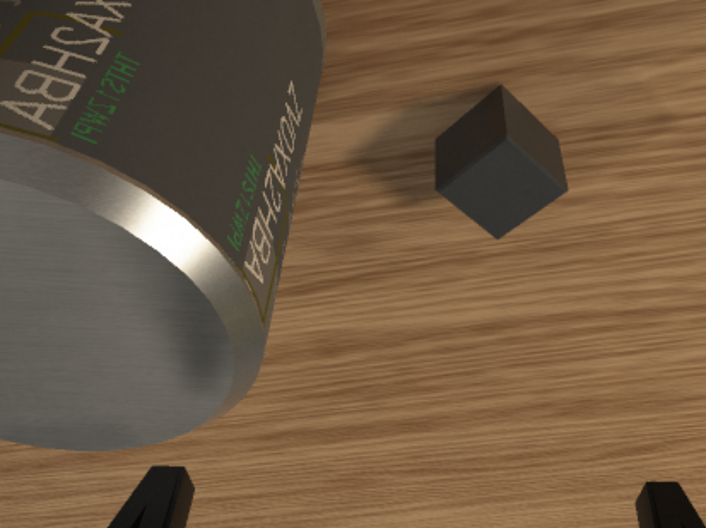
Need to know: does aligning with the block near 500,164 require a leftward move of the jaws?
No
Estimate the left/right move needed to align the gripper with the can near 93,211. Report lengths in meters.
left: 0.042
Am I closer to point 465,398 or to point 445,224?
point 445,224
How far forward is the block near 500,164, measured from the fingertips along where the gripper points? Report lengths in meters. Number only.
0.096
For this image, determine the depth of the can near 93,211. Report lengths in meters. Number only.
0.095
